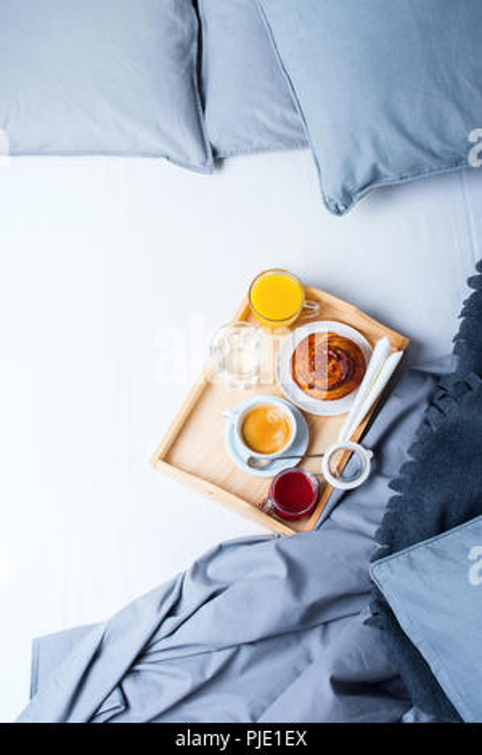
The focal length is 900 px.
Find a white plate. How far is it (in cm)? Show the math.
Location: (288, 375)
Endpoints: (304, 410), (330, 320)
Span in pixels = √((330 − 304)² + (410 − 320)²) = 94 px
Physical span ≈ 15.9 cm
Distance = focal length × physical span ÷ span in pixels = 900 × 15.9 ÷ 94 = 152.2 cm
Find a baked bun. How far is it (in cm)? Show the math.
Location: (328, 367)
Endpoints: (291, 360), (363, 371)
Span in pixels = √((363 − 291)² + (371 − 360)²) = 73 px
Physical span ≈ 12.3 cm
Distance = focal length × physical span ÷ span in pixels = 900 × 12.3 ÷ 73 = 151.6 cm
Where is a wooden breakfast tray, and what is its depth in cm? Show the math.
Location: (208, 429)
Endpoints: (195, 487), (375, 320)
Span in pixels = √((375 − 195)² + (487 − 320)²) = 246 px
Physical span ≈ 41.6 cm
Distance = focal length × physical span ÷ span in pixels = 900 × 41.6 ÷ 246 = 152.2 cm
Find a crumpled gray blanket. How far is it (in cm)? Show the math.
Location: (251, 624)
Endpoints: (20, 720), (447, 367)
Span in pixels = √((447 − 20)² + (720 − 367)²) = 554 px
Physical span ≈ 87.2 cm
Distance = focal length × physical span ÷ span in pixels = 900 × 87.2 ÷ 554 = 141.7 cm
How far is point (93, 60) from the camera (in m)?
1.617
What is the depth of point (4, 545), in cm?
151.9
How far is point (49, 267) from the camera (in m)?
1.659
